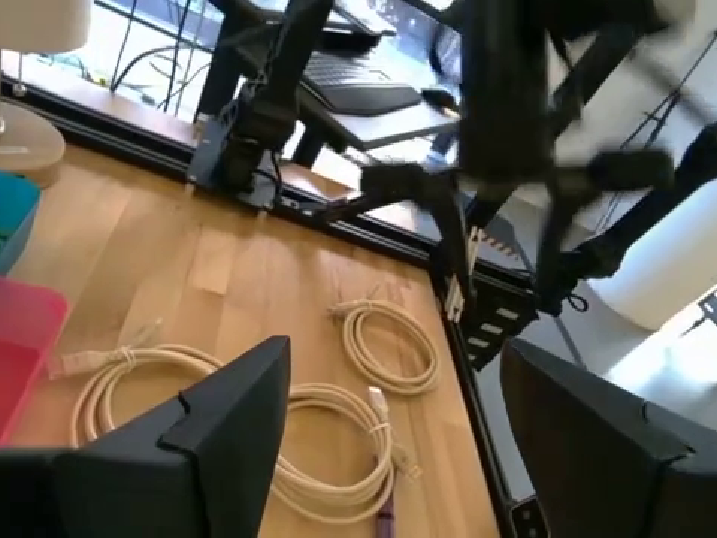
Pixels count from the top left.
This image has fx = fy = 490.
From where this photo was taken, how far away is the point at x=487, y=257 (inches)?
Answer: From the viewpoint of this photo, the point at x=487, y=257 is 36.3 inches away.
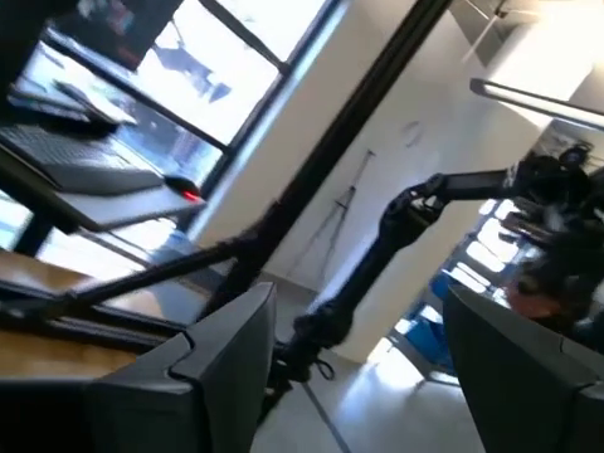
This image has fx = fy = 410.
From where this photo was taken, how far away is the point at x=531, y=407 (inches)?
Answer: From the viewpoint of this photo, the point at x=531, y=407 is 2.6 inches away.
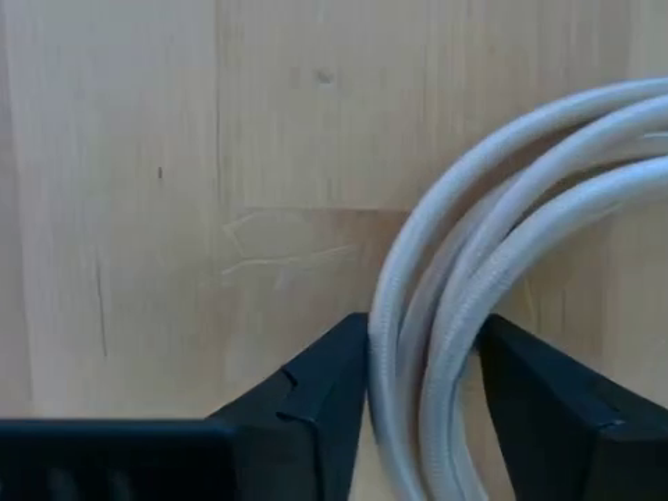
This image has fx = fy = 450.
From where this photo was taken, how far away is the point at x=68, y=187 (inches)?
Answer: From the viewpoint of this photo, the point at x=68, y=187 is 3.9 inches away.
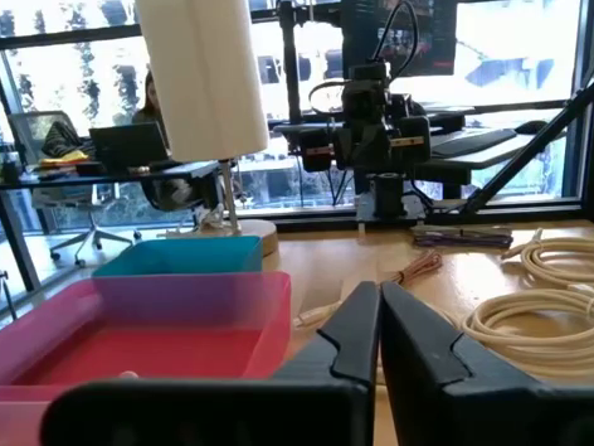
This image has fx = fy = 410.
From where this photo was taken, how far away is the point at x=551, y=391 (inches)?
Answer: From the viewpoint of this photo, the point at x=551, y=391 is 1.3 inches away.
